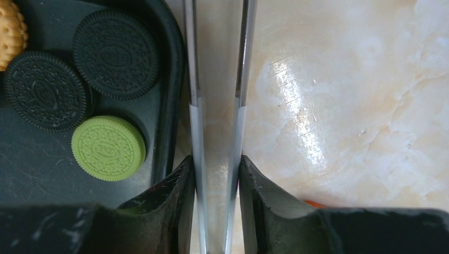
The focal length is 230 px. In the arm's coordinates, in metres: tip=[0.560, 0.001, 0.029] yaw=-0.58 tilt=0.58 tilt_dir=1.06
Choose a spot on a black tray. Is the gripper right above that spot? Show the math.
Black tray: pixel (44, 178)
Spot straight below the gripper: (218, 157)
Offset right in the image ~ -0.124 m
Offset up in the image ~ -0.019 m
Image right, in the arm's axes = (cos(yaw), sin(yaw)) = (cos(-0.58), sin(-0.58)) = (0.836, -0.548)
Image up, in the arm's axes = (-sin(yaw), cos(yaw)) = (0.548, 0.836)
Move = offset right * image right + offset up * image up = -0.124 * (0.836, -0.548) + (-0.019) * (0.548, 0.836) = (-0.114, 0.052) m
New position = tip + move = (0.560, 0.001) + (-0.114, 0.052) = (0.446, 0.053) m
Length of the move = sqrt((-0.114)**2 + 0.052**2) = 0.125 m
Lined up (within 0.02 m)? 0.125 >= 0.02, so no
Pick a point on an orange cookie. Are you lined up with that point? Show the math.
Orange cookie: pixel (13, 26)
Spot straight below the gripper: (218, 157)
Offset right in the image ~ -0.105 m
Offset up in the image ~ 0.078 m
Image right, in the arm's axes = (cos(yaw), sin(yaw)) = (cos(-0.58), sin(-0.58)) = (0.836, -0.548)
Image up, in the arm's axes = (-sin(yaw), cos(yaw)) = (0.548, 0.836)
Move = offset right * image right + offset up * image up = -0.105 * (0.836, -0.548) + 0.078 * (0.548, 0.836) = (-0.045, 0.123) m
New position = tip + move = (0.560, 0.001) + (-0.045, 0.123) = (0.515, 0.124) m
Length of the move = sqrt((-0.045)**2 + 0.123**2) = 0.131 m
Lined up (within 0.02 m)? 0.131 >= 0.02, so no
